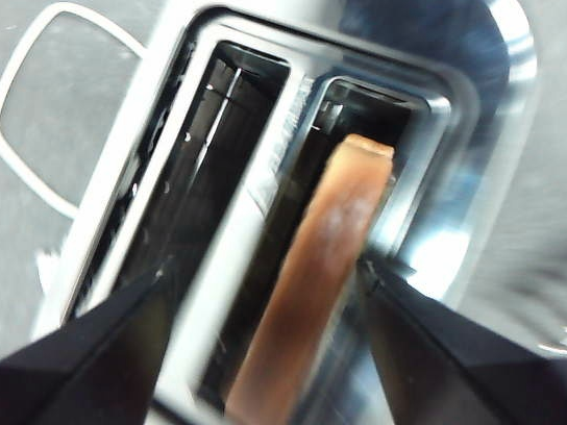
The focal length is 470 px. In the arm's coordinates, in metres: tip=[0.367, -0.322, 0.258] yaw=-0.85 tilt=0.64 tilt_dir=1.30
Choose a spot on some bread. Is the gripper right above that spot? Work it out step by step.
Bread: at (328, 269)
Spot straight below the gripper: (301, 283)
Offset right in the image ~ 0.009 m
Offset up in the image ~ 0.004 m
Image right, in the arm's axes = (cos(yaw), sin(yaw)) = (cos(-0.85), sin(-0.85)) = (0.660, -0.751)
Image up, in the arm's axes = (-sin(yaw), cos(yaw)) = (0.751, 0.660)
Move = offset right * image right + offset up * image up = 0.009 * (0.660, -0.751) + 0.004 * (0.751, 0.660) = (0.009, -0.004) m
Target = tip + move = (0.367, -0.322) + (0.009, -0.004) = (0.376, -0.326) m
Length of the move = sqrt(0.009**2 + (-0.004)**2) = 0.010 m
Lined up (within 0.02 m)? 0.010 < 0.02, so yes
